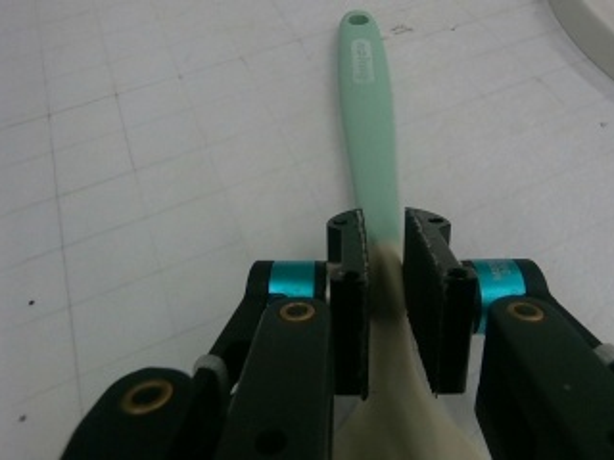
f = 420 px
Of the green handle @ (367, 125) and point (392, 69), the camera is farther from point (392, 69).
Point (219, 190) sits 5.1 in from the camera.
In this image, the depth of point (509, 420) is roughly 2.3 in.
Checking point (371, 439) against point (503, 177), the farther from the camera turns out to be point (503, 177).
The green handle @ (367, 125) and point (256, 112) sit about 1.6 in from each other.
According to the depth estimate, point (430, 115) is 5.5 in from the camera.
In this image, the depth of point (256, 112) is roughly 5.8 in.
